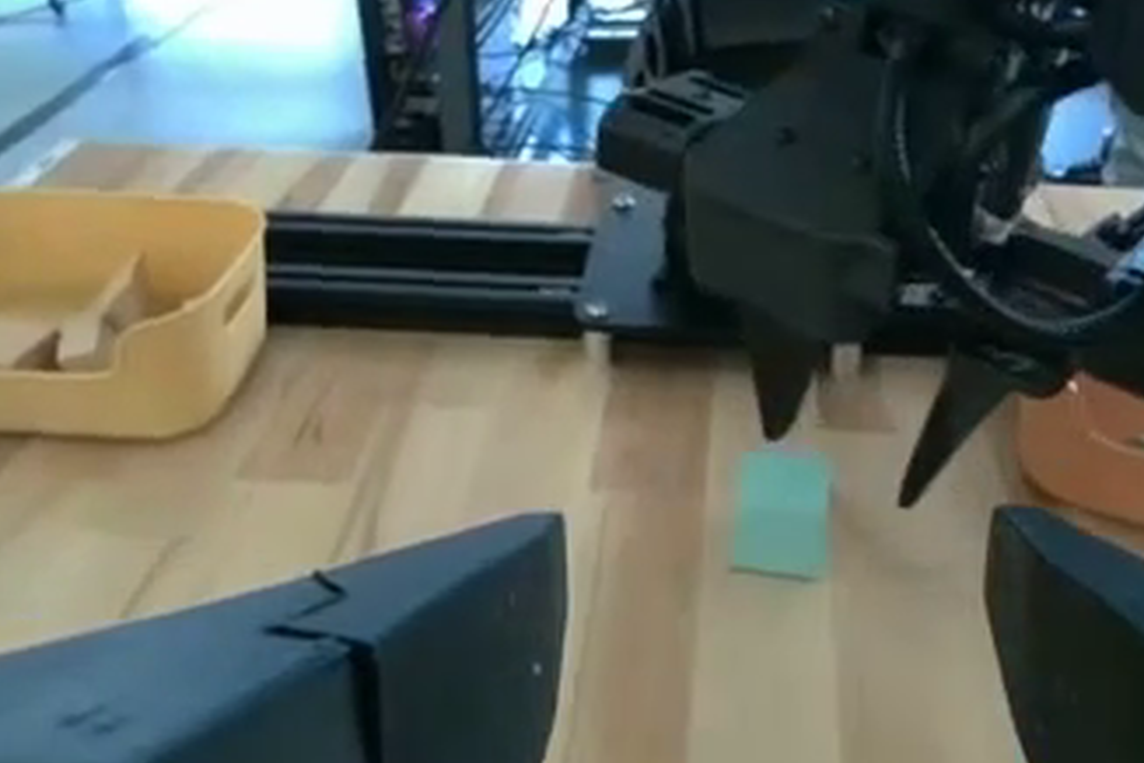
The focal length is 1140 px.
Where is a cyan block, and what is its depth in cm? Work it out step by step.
Location: (785, 481)
Edges: (737, 512), (828, 516)
Apparent size = √((828 − 737)² + (516 − 512)²) = 91 px
Physical size ≈ 3.3 cm
Depth = focal length × physical size ÷ apparent size = 1140 × 3.3 ÷ 91 = 41.3 cm
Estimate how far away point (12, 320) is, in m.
0.450
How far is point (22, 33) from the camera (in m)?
3.301
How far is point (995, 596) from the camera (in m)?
0.102
